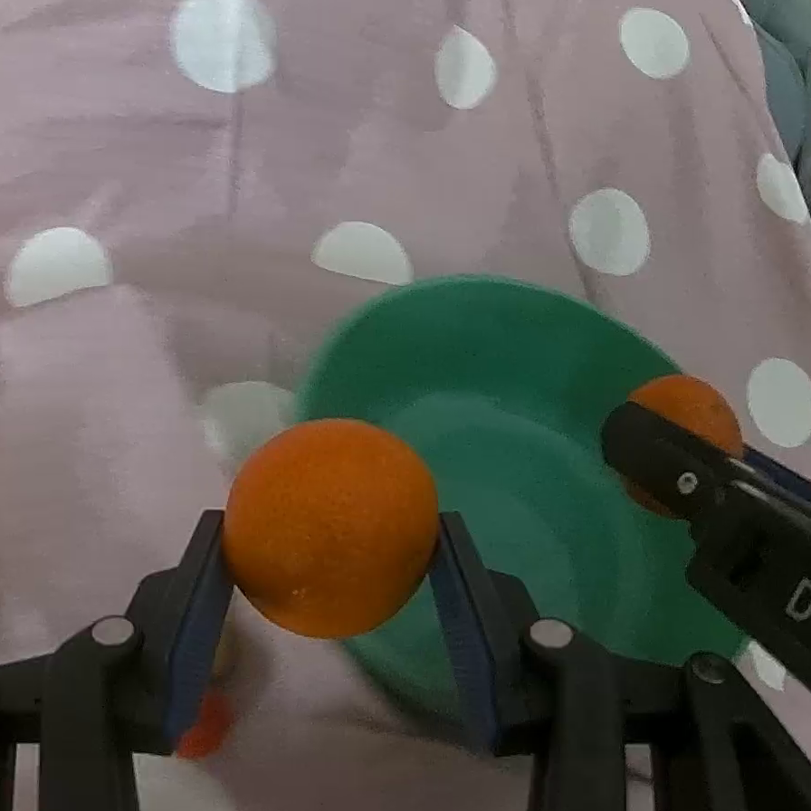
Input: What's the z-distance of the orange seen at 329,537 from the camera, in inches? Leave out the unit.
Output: 3.8
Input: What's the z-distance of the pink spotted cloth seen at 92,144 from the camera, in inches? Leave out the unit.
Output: 11.3
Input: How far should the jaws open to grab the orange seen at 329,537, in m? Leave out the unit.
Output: 0.042
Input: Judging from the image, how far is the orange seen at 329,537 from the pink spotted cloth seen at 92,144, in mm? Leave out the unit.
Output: 293
